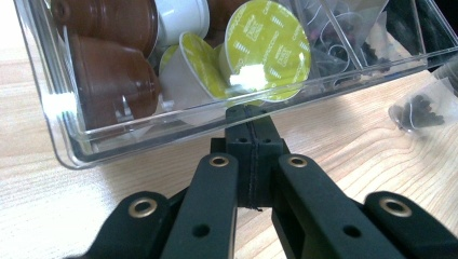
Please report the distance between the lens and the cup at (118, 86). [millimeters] 93 mm
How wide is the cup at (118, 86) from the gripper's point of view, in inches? 1.3 in
